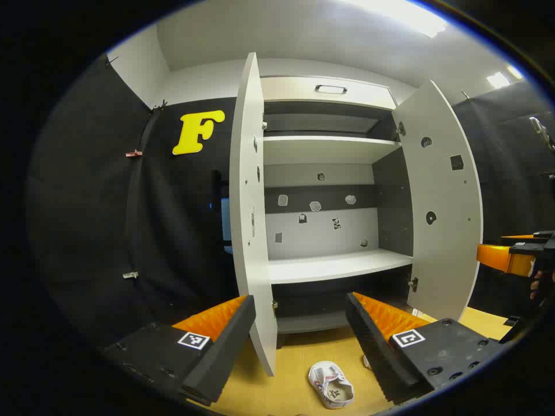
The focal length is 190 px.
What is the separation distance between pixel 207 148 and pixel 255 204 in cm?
71.5

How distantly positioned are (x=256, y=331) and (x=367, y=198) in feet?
2.353

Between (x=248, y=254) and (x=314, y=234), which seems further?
(x=314, y=234)

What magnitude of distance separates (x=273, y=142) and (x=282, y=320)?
639 mm

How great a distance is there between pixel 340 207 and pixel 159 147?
101.9cm

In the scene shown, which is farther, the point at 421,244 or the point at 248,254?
the point at 421,244

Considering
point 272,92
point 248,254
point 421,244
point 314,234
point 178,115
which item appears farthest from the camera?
point 178,115

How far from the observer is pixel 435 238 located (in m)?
0.350

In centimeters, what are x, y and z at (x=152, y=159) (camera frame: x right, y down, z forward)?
(-70.0, -29.9, 82.2)

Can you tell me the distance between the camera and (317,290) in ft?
2.238

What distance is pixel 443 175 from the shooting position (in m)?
0.313

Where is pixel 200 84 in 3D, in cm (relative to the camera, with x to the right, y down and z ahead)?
(-58.9, -100.5, 95.7)

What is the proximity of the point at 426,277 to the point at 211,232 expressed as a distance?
0.874m

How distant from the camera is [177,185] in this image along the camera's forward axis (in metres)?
0.832

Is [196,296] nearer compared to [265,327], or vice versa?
[265,327]

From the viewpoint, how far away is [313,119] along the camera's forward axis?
2.108ft

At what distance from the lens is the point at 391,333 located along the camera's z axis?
6.6cm

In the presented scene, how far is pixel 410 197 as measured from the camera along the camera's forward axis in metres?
0.473

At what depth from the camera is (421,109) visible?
0.331 m

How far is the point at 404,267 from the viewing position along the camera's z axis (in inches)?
19.26

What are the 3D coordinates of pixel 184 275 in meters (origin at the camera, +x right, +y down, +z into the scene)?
(-0.482, 0.382, 0.792)

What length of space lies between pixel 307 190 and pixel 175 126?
875 millimetres

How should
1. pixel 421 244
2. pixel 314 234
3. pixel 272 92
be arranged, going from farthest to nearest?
pixel 314 234 > pixel 272 92 > pixel 421 244
